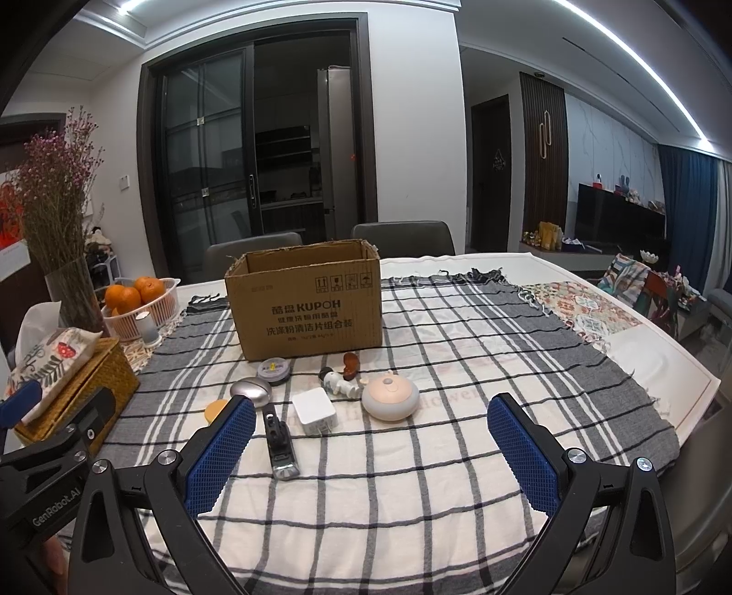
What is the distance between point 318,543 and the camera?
0.19 meters

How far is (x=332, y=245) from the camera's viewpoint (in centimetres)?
51.2

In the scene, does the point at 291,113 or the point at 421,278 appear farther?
the point at 291,113

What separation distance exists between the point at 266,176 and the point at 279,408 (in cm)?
381.0

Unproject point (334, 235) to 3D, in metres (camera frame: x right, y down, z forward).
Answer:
(-0.251, -0.550, 1.887)

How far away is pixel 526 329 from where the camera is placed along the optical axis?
0.49 metres

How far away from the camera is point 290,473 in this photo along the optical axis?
0.816ft

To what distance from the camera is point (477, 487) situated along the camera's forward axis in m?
0.23

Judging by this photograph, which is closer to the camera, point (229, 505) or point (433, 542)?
point (433, 542)

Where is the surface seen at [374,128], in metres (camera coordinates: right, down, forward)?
(0.023, -1.089, 1.387)

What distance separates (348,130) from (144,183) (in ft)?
4.68

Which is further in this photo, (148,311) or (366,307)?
(148,311)

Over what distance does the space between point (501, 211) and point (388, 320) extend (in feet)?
10.36

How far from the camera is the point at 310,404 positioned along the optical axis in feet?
1.06

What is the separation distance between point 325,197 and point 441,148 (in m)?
0.83

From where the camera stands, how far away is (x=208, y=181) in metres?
1.45

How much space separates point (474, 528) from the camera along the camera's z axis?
0.19 metres
